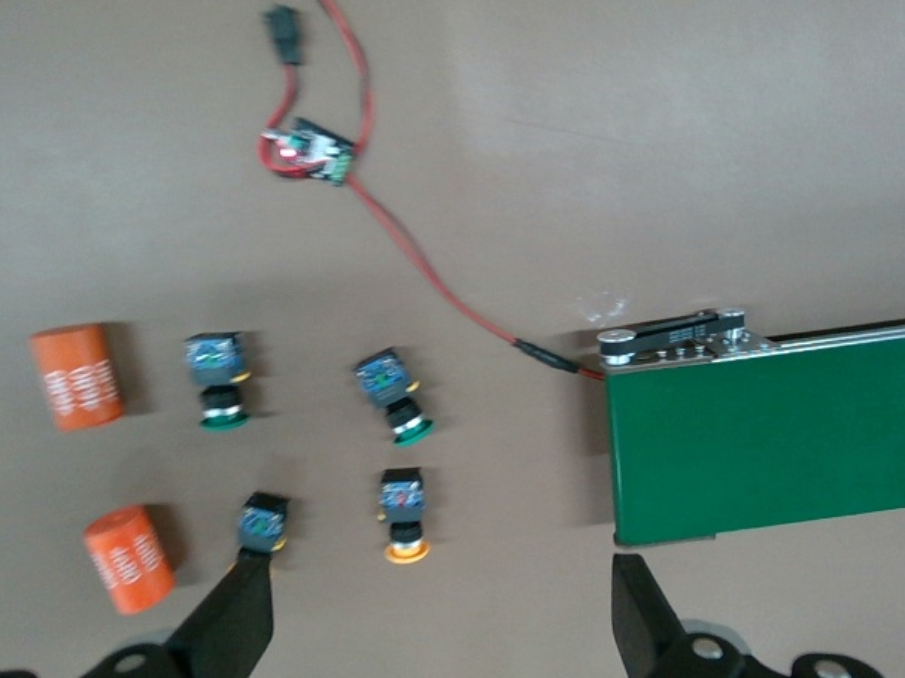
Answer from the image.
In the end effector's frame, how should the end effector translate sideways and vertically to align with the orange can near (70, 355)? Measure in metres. 0.309 to the left, then 0.034 up
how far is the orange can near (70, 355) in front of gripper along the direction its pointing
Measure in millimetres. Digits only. 284
